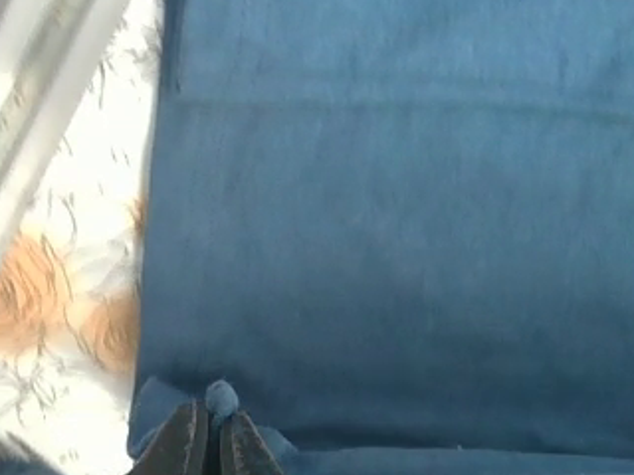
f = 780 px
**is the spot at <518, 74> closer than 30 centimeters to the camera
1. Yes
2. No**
1. Yes

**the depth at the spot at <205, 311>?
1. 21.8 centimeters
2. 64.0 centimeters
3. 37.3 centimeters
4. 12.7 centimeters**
1. 21.8 centimeters

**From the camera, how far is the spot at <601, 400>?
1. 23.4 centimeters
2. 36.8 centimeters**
1. 23.4 centimeters

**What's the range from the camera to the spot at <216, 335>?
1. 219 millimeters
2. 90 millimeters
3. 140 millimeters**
1. 219 millimeters

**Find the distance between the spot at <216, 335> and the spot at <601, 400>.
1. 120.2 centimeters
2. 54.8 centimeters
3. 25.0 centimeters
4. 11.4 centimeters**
4. 11.4 centimeters

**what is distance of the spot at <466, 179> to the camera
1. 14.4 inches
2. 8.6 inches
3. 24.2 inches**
2. 8.6 inches

